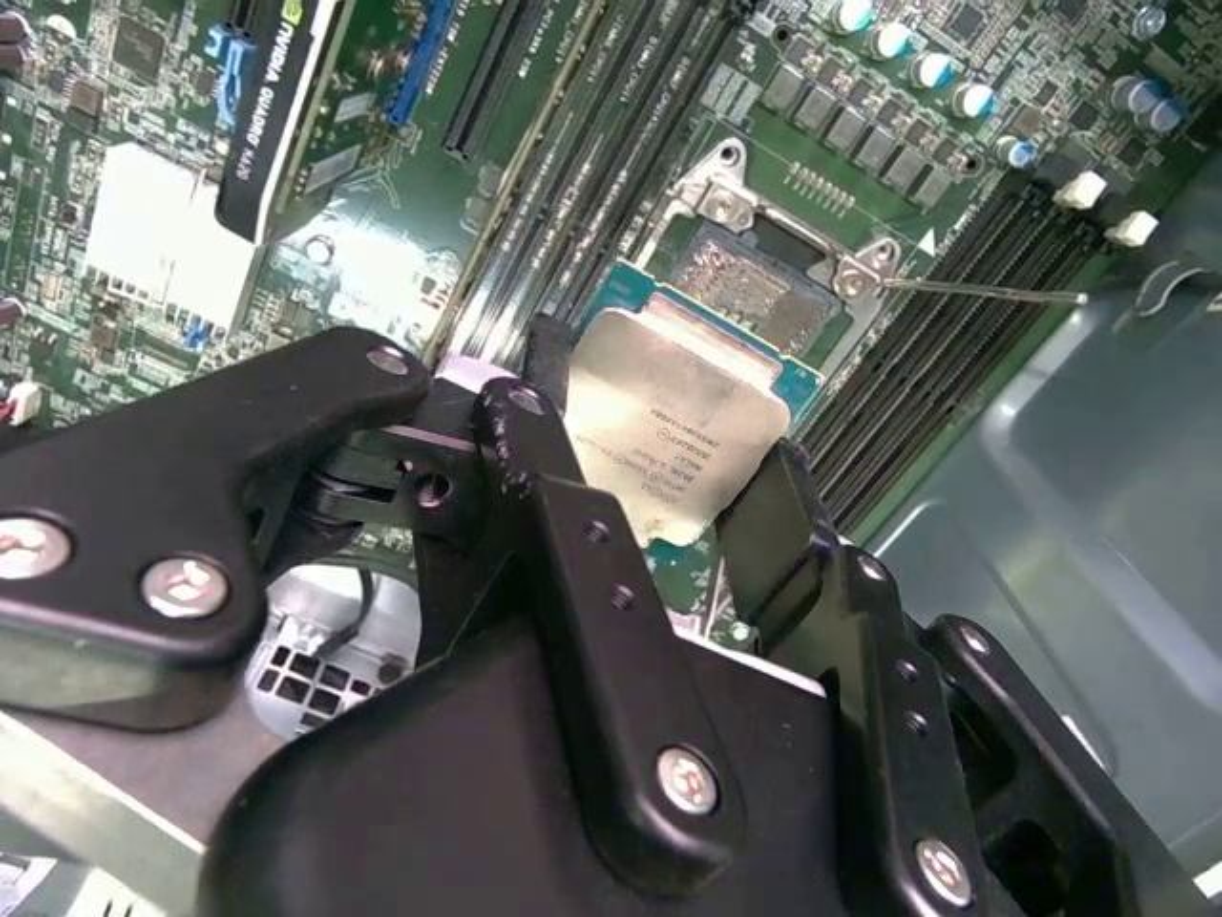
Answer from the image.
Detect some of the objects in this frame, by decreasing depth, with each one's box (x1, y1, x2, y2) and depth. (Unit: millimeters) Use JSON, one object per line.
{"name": "black RAM slot", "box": [806, 183, 1104, 529], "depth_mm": 247}
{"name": "black RAM slot", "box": [540, 4, 741, 321], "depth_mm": 230}
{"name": "green computer motherboard", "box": [0, 0, 1222, 529], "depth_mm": 219}
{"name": "black RAM slot", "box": [481, 4, 663, 327], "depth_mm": 219}
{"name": "black RAM slot", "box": [483, 0, 699, 321], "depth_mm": 214}
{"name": "blue capacitor", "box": [995, 136, 1039, 170], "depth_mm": 207}
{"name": "white plastic connector", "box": [1106, 210, 1159, 248], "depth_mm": 206}
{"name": "black RAM slot", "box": [443, 0, 548, 160], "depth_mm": 205}
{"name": "blue capacitor", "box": [1138, 97, 1184, 134], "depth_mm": 202}
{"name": "white plastic connector", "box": [1054, 170, 1107, 210], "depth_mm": 201}
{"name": "blue capacitor", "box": [953, 82, 997, 118], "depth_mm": 201}
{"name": "blue capacitor", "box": [1109, 75, 1163, 118], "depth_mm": 199}
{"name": "blue capacitor", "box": [909, 52, 955, 90], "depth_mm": 198}
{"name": "blue capacitor", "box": [867, 21, 913, 61], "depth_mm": 195}
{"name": "white plastic connector", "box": [435, 355, 516, 394], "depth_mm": 124}

